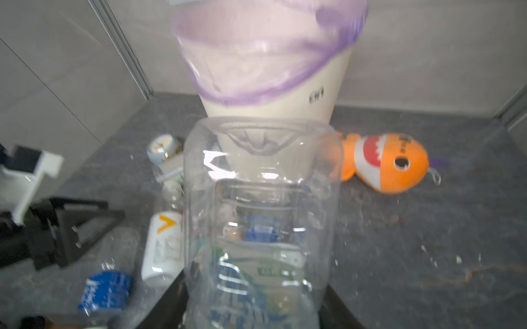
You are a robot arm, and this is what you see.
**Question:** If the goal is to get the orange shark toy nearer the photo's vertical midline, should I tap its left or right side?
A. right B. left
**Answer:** A. right

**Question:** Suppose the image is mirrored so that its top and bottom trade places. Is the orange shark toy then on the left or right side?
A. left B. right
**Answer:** B. right

